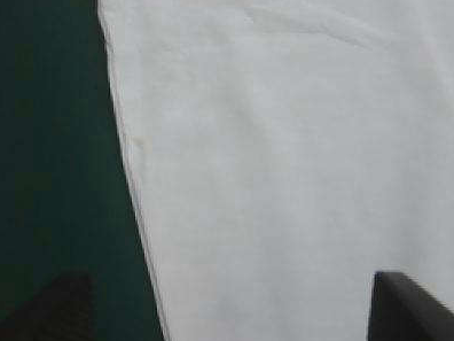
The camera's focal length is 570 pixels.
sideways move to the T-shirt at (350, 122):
Right by 5.8 cm
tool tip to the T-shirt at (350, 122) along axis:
16.1 cm
